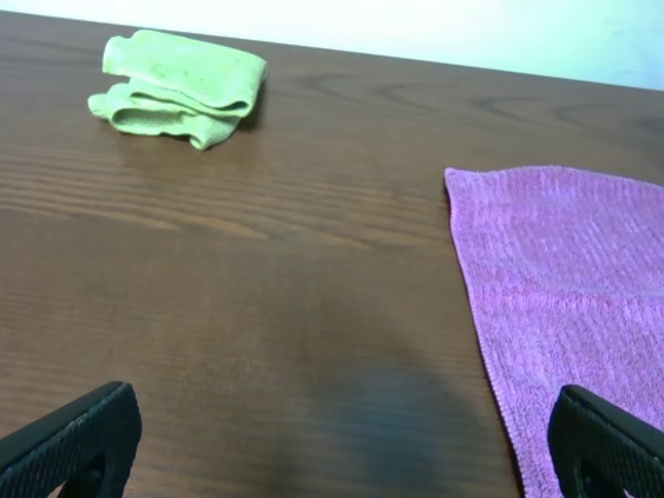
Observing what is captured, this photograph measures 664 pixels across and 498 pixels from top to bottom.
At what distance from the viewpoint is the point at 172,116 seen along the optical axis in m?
0.381

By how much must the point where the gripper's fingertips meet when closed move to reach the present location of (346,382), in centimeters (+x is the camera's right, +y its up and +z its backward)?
(0.7, -4.0, -15.2)

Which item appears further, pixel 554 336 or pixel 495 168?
pixel 495 168

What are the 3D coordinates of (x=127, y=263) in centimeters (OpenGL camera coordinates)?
(-13.2, -0.9, -29.4)

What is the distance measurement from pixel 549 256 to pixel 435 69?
12.64 inches

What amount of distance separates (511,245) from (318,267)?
0.147m

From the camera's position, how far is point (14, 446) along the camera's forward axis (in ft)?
0.217

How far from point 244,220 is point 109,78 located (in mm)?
262

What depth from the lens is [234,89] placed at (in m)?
0.393

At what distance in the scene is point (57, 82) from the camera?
448mm

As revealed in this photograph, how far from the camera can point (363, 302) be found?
288mm

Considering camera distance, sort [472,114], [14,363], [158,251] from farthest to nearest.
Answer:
[472,114]
[158,251]
[14,363]

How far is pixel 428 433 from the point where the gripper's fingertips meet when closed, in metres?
0.157

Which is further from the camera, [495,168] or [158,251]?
[495,168]

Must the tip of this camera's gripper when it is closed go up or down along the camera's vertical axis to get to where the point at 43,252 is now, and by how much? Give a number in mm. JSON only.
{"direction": "up", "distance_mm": 32}

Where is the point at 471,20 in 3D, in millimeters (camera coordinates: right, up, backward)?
(174, 287, -557)

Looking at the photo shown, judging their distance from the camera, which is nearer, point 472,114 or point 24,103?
point 24,103

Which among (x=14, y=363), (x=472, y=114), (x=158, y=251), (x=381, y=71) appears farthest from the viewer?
(x=381, y=71)

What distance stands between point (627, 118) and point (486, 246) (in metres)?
0.330

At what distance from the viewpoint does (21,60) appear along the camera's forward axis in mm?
473

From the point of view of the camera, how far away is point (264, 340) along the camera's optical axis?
26.2cm

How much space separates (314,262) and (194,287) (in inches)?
3.15

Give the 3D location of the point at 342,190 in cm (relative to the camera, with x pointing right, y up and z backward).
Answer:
(0.9, 4.8, -36.8)

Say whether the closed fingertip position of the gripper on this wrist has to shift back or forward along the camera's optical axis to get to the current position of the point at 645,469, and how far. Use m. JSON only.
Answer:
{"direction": "back", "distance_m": 0.030}

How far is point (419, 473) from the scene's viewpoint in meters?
0.216

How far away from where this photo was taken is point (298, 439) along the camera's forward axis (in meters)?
0.224

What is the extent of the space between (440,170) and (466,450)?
0.247 metres
